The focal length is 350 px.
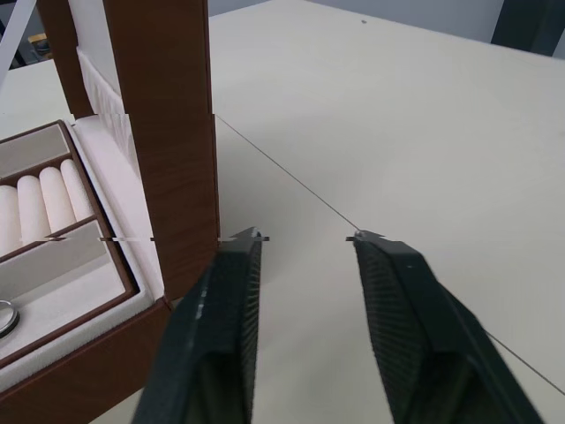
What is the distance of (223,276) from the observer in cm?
6.9

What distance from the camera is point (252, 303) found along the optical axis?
0.07m

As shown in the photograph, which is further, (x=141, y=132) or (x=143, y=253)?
(x=143, y=253)

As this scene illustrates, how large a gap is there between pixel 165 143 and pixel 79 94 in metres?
0.23

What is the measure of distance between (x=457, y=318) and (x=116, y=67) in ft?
0.35

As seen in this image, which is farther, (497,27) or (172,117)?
(497,27)

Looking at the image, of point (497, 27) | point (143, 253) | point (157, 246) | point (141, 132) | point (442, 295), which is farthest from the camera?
point (497, 27)

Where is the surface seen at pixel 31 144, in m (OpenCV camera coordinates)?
(-0.206, -0.055, 0.280)

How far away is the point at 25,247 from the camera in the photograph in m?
0.18

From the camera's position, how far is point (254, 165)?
0.30m

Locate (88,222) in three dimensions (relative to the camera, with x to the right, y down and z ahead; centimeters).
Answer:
(-10.8, 0.6, 19.2)

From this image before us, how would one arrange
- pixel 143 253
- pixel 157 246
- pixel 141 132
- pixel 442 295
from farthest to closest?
pixel 143 253, pixel 157 246, pixel 141 132, pixel 442 295

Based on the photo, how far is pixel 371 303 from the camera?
89 mm

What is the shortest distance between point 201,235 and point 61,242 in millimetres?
94

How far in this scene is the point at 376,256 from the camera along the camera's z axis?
0.267 feet

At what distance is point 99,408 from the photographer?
164 mm

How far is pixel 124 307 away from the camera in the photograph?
0.482 feet

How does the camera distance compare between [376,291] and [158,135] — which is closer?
[376,291]

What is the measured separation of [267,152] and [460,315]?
0.885 feet

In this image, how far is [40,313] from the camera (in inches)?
7.00

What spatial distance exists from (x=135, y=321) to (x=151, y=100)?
0.10 m

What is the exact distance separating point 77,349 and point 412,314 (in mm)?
141

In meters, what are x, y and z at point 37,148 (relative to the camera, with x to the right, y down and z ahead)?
(-0.203, -0.052, 0.283)
